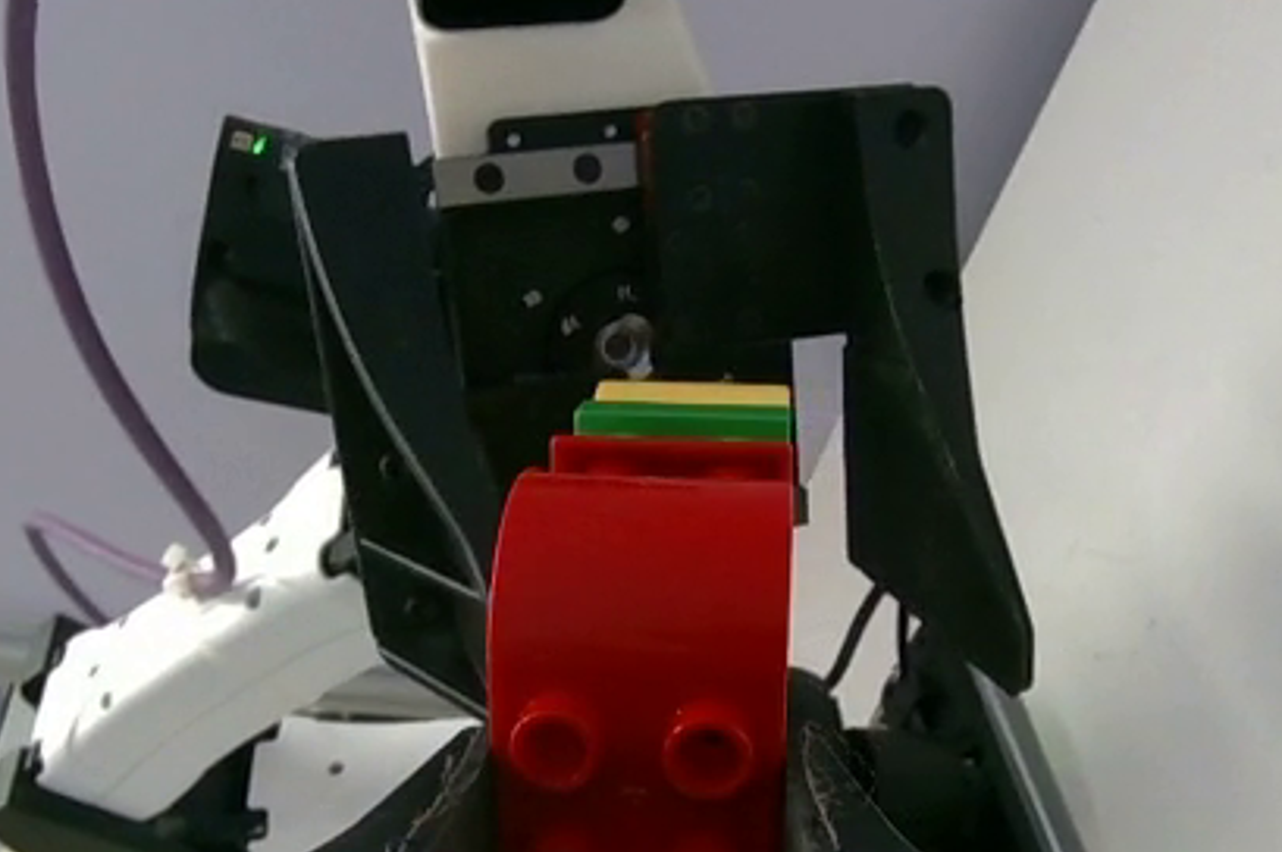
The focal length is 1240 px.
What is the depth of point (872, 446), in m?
0.255
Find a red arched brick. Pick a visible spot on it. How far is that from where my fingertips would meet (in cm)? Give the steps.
Where the fingertips would meet: at (642, 751), depth ≈ 14.9 cm
Red arched brick: at (641, 762), depth ≈ 13.4 cm
Forward = object depth - fingertip depth = 13.4 - 14.9 = -1.5 cm
Right of the fingertips ≈ 0.0 cm
Down from the fingertips ≈ -0.1 cm
Total distance = sqrt(forward^2 + right^2 + down^2) = sqrt((-1.5)^2 + 0.0^2 + (-0.1)^2) = 1.5 cm
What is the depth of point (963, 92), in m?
0.664
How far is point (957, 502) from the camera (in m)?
0.225
